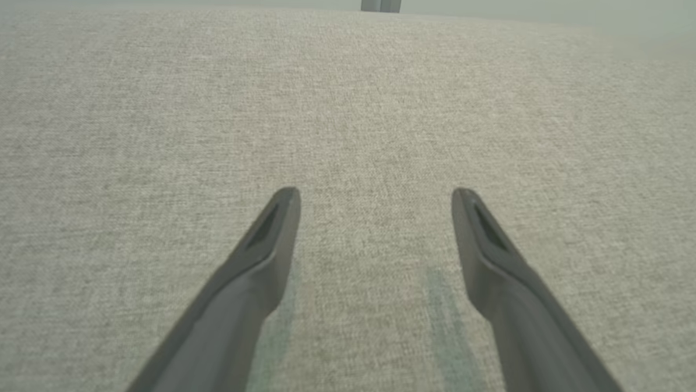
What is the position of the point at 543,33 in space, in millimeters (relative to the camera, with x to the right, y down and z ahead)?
(144, -119, 267)

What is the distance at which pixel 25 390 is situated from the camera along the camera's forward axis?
0.09m

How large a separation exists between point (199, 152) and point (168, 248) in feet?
0.14

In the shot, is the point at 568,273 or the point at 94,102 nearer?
the point at 568,273

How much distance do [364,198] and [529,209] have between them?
0.06 metres

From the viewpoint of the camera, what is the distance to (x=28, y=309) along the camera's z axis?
10.2 cm

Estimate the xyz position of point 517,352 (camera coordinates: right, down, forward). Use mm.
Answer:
(32, 29, 70)

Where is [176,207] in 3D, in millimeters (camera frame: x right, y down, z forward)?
(-56, 4, 128)

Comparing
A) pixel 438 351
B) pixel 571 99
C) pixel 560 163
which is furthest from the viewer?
pixel 571 99

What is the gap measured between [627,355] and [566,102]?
13.8 centimetres

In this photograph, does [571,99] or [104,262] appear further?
[571,99]

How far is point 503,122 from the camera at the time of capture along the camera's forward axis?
17.8 cm

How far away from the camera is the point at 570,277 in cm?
12.3

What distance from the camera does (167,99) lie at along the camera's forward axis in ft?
0.55

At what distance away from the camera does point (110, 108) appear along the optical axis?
0.16 meters

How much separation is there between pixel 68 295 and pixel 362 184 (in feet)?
0.31

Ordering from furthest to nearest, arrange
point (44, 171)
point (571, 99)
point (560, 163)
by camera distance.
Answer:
point (571, 99) > point (560, 163) > point (44, 171)

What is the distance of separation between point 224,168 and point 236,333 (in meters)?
0.08

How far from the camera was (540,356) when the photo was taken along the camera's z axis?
0.07 meters

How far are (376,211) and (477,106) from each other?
0.09 metres

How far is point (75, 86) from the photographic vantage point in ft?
0.56

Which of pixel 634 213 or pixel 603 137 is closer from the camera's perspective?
pixel 634 213

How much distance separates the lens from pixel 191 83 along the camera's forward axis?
180 millimetres
